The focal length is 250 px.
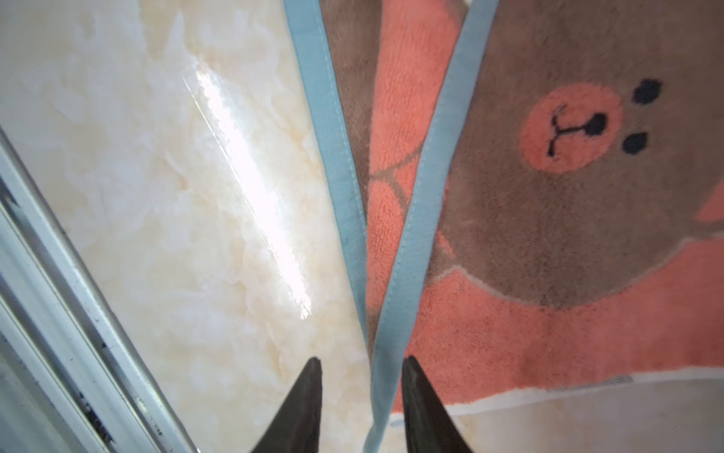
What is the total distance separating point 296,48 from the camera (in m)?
0.11

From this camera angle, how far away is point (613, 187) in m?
0.12

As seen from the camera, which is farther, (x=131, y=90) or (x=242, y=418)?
(x=242, y=418)

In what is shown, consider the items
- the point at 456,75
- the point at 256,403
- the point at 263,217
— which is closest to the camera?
the point at 456,75

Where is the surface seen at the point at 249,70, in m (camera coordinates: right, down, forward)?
(-0.049, -0.065, 0.112)

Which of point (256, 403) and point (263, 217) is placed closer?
point (263, 217)

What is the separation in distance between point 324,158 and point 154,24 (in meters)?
0.09

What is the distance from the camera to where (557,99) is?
0.353 feet

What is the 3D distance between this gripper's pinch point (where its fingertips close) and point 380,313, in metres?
0.03

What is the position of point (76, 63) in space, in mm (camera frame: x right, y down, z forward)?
(-125, -67, 112)

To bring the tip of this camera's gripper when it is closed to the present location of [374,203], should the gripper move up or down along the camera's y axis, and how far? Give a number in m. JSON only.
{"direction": "up", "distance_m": 0.059}

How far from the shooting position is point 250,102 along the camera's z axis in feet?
0.38

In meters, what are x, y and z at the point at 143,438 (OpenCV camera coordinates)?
(-0.132, 0.121, 0.154)

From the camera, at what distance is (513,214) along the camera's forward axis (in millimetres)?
120

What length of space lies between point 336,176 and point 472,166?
0.206ft

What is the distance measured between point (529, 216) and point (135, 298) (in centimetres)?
20.5

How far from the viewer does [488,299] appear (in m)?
0.13

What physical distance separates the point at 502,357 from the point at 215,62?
0.644 feet

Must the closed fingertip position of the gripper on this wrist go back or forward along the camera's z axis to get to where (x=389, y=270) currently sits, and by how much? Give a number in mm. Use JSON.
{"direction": "forward", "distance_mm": 17}

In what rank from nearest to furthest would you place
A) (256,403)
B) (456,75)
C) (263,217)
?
(456,75) → (263,217) → (256,403)

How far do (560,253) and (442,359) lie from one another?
77mm

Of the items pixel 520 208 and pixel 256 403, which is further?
pixel 256 403

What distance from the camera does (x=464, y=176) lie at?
11.7cm

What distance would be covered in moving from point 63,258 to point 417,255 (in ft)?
0.58

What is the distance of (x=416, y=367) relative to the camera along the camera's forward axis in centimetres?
8.5

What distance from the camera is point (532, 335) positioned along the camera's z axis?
0.438 feet

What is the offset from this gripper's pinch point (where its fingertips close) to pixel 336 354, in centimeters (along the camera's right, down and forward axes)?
(-1.2, 1.7, 4.9)
